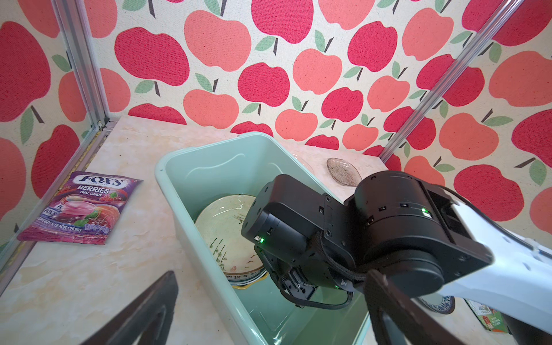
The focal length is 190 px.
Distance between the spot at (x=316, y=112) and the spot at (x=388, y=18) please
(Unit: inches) About 13.8 in.
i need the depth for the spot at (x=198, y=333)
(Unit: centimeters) About 32.5 cm.
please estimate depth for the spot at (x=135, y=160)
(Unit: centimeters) About 52.4 cm.
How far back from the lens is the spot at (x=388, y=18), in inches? About 24.5 in.
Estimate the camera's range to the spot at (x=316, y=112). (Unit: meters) About 0.793 m.
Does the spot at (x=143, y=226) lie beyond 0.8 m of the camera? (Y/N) N.
